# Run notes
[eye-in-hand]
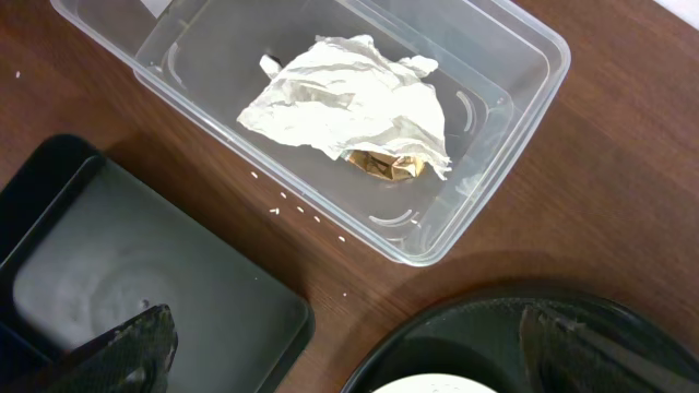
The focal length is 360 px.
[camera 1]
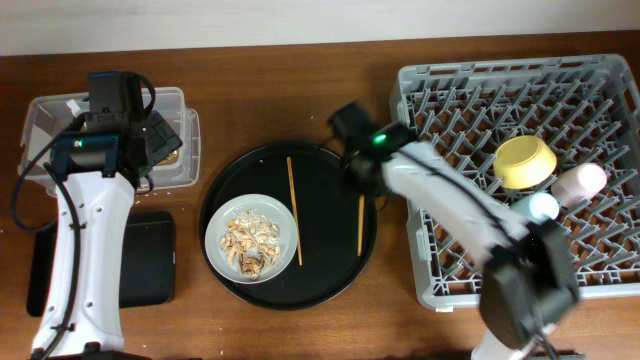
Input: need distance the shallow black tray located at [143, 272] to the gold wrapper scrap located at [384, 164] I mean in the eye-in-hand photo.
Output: Around 235mm.
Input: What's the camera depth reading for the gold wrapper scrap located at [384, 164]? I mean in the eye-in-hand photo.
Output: The camera is 299mm from the gold wrapper scrap located at [384, 164].
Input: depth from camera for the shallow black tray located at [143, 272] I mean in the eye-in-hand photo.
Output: It's about 316mm away.
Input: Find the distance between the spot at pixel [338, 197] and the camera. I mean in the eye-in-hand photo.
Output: Depth: 325mm.
